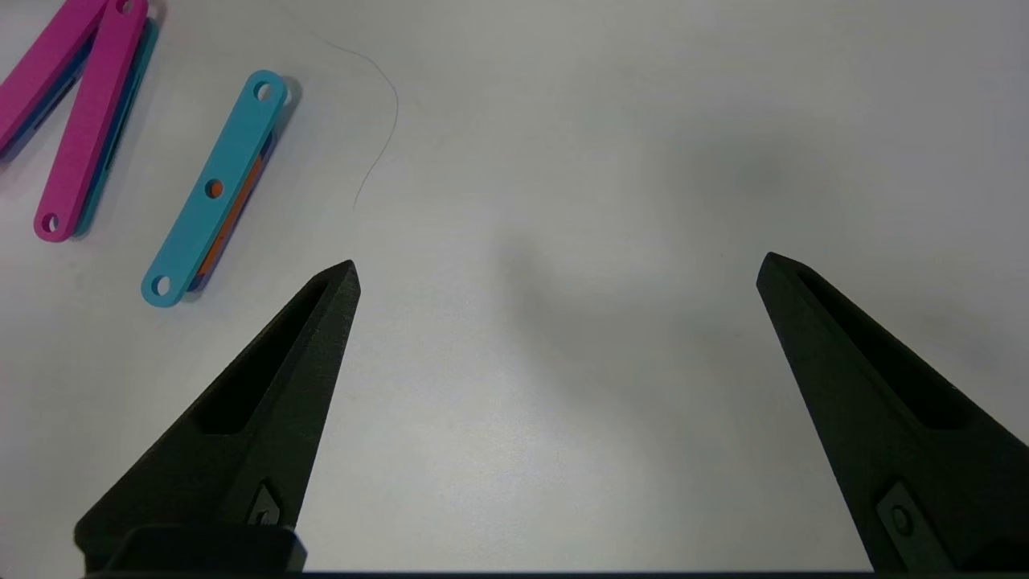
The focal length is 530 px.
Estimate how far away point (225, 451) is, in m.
0.072
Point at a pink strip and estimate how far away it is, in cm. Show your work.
Pixel: (119, 33)
Edges: (71, 112), (110, 125)
Size in pixels = sqrt((110 - 71)**2 + (125 - 112)**2) = 41 px
Physical size ~ 2.0 cm
Distance = focal length * physical size / size in pixels = 530 * 2.0 / 41 = 25.9 cm
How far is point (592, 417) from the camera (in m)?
0.214
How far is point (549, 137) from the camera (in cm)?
22.9
